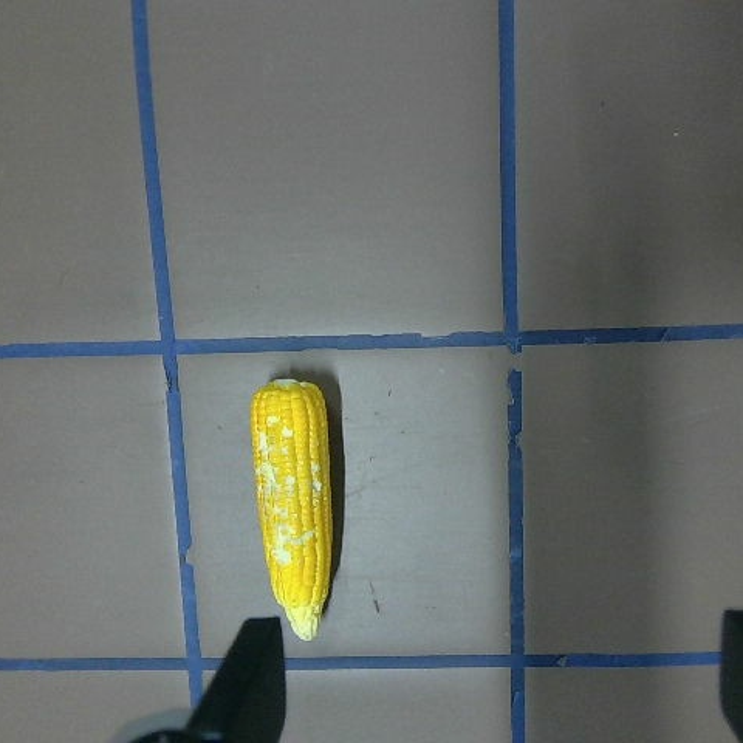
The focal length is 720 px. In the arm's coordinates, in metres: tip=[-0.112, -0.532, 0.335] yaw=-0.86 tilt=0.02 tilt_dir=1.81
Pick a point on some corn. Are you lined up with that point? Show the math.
Corn: pixel (287, 406)
Where the gripper would land: (472, 407)
Error right in the picture ≈ -0.117 m
Error up in the picture ≈ 0.010 m
Picture right, in the arm's axes = (cos(yaw), sin(yaw)) = (cos(-0.86), sin(-0.86)) = (0.652, -0.758)
Picture up, in the arm's axes = (-sin(yaw), cos(yaw)) = (0.758, 0.652)
Move = error right × picture right + error up × picture up = -0.117 × (0.652, -0.758) + 0.010 × (0.758, 0.652) = (-0.069, 0.095) m
Target = tip + move = (-0.112, -0.532) + (-0.069, 0.095) = (-0.181, -0.437) m
Distance to move = √((-0.069)² + 0.095²) = 0.117 m
Lined up (within 0.02 m)? 0.117 ≥ 0.02, so no
